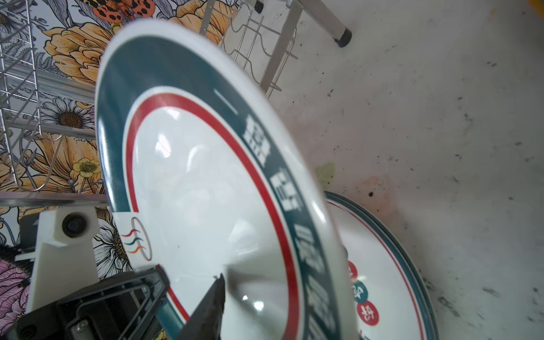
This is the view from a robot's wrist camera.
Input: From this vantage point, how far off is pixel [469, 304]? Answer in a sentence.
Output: The camera sees pixel [469, 304] at a depth of 5.1 inches.
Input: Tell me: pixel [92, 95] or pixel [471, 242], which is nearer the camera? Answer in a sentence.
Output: Between pixel [92, 95] and pixel [471, 242], the one closer to the camera is pixel [471, 242].
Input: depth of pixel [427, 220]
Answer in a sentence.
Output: From where the picture was taken, pixel [427, 220] is about 5.9 inches away.
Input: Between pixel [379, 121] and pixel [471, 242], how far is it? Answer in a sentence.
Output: The real-world distance between pixel [471, 242] and pixel [379, 121] is approximately 4.4 inches.
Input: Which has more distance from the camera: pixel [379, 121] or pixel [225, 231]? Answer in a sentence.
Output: Comparing pixel [225, 231] with pixel [379, 121], the object at greater depth is pixel [379, 121].
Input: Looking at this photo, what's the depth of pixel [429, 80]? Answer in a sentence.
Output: From the lens, pixel [429, 80] is about 6.1 inches away.
